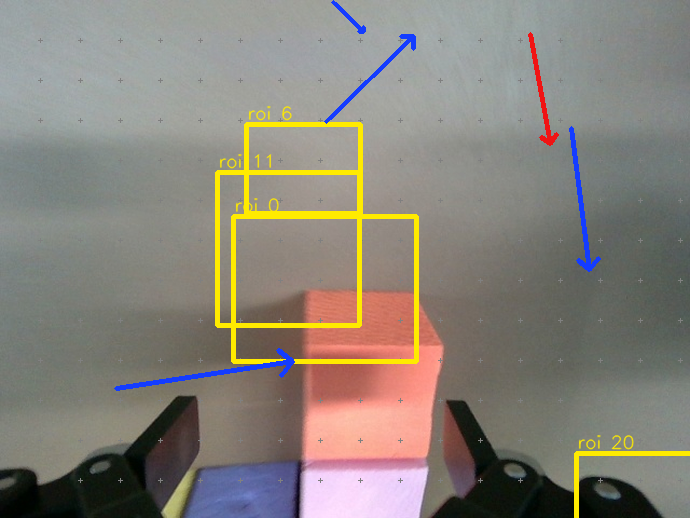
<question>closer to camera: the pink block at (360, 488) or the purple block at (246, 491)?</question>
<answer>It's the pink block.</answer>
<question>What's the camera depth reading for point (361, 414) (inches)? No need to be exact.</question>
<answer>7 inches or so.</answer>
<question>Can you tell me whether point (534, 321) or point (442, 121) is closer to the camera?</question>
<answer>Point (442, 121), it seems.</answer>
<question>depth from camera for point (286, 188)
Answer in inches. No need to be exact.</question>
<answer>About 8 inches.</answer>
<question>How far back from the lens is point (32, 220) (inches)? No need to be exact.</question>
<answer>Estimated at 8 inches.</answer>
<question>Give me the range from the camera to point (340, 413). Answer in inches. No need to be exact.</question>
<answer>I'd estimate 7 inches.</answer>
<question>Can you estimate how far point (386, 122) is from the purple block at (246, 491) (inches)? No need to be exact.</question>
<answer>Straight line: 9 inches.</answer>
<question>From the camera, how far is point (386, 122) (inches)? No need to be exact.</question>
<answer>Estimated at 8 inches.</answer>
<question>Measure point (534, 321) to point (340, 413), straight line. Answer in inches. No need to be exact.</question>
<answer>Somewhere around 5 inches.</answer>
